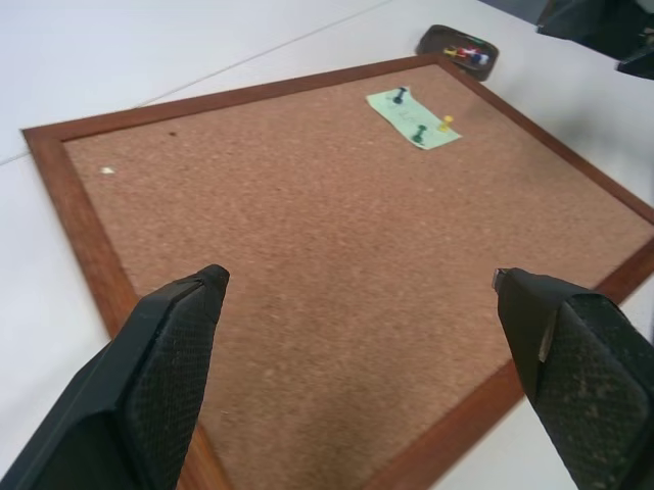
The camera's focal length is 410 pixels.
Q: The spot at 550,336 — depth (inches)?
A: 3.0 inches.
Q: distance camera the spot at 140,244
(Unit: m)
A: 0.215 metres.
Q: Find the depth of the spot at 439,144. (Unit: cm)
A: 32.8 centimetres.
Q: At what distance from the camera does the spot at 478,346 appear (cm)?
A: 21.8 centimetres.
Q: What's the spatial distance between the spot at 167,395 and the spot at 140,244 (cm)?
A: 16.6 centimetres.
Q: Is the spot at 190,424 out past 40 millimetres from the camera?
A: Yes.
